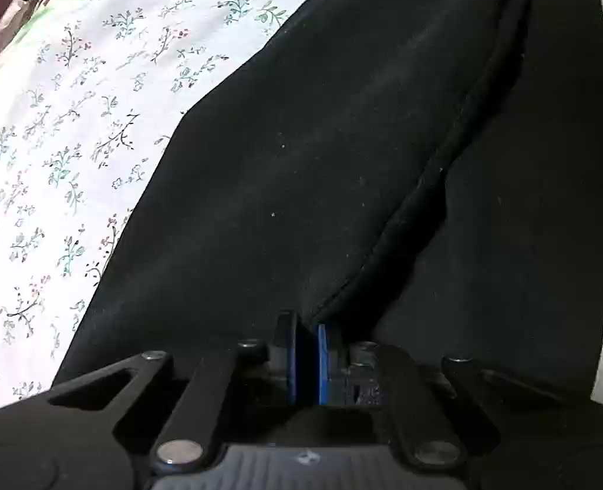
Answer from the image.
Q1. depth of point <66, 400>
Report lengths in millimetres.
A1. 74 millimetres from the camera.

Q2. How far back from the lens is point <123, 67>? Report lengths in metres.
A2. Estimated at 0.387 metres.

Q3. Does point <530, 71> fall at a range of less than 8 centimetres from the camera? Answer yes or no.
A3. no

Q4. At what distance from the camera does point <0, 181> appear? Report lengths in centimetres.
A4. About 42.9 centimetres.

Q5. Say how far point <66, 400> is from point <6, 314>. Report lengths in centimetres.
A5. It comes to 33.3 centimetres.

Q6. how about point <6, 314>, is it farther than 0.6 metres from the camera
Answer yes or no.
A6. no

